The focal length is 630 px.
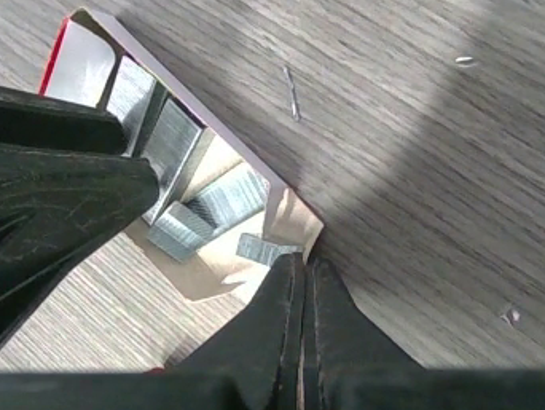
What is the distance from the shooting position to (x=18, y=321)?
5.59 inches

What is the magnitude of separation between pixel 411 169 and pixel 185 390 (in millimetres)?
105

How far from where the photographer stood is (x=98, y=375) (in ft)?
0.12

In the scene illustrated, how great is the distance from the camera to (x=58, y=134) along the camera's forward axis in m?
0.15

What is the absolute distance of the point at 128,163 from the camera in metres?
0.15

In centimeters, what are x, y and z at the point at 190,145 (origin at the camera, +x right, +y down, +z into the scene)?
(-2.0, -1.5, 15.8)

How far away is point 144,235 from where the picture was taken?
0.17 meters

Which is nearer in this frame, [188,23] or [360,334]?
[360,334]

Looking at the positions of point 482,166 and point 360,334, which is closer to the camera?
point 360,334

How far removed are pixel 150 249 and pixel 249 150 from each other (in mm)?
43

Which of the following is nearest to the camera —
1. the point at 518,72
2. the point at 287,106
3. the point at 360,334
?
the point at 360,334

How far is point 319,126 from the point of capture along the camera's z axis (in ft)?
0.47

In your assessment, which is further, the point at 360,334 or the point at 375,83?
the point at 375,83

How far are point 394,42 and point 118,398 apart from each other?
4.26 inches

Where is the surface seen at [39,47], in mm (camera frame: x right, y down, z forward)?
(-68, -46, 187)

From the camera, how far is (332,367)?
82mm

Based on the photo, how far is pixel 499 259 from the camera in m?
0.13

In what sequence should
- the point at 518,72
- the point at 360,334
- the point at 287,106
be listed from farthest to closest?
1. the point at 287,106
2. the point at 518,72
3. the point at 360,334

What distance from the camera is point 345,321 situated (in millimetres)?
100

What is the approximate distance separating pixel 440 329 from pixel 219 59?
0.08 metres

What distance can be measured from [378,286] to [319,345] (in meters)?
0.06

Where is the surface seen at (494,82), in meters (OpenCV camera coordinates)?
(0.043, -0.024, 0.118)
